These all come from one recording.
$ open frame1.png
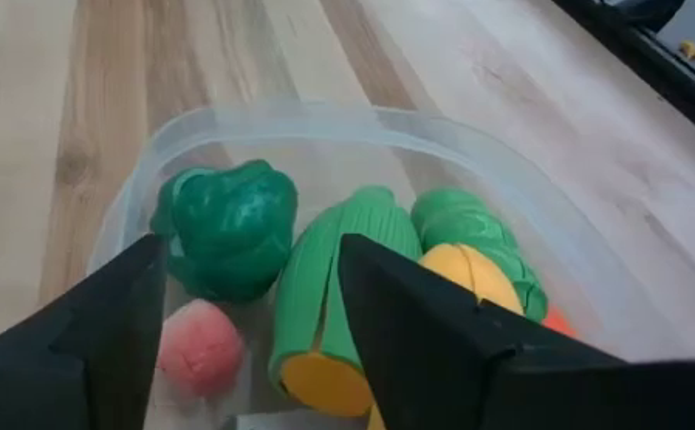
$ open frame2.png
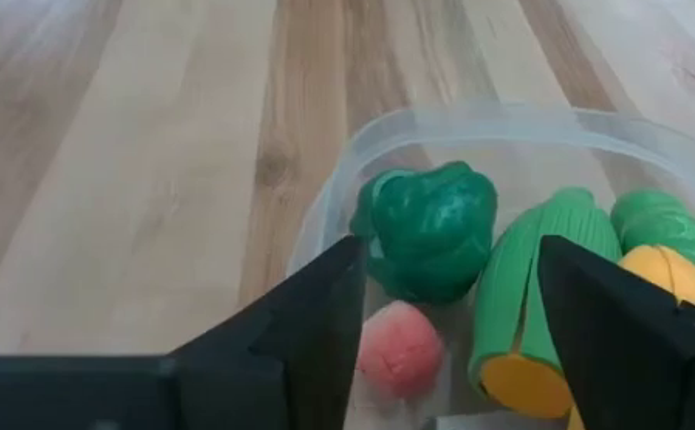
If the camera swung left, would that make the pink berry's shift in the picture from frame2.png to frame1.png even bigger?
no

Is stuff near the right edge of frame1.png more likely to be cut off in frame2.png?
yes

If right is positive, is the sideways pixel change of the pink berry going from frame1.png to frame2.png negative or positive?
positive

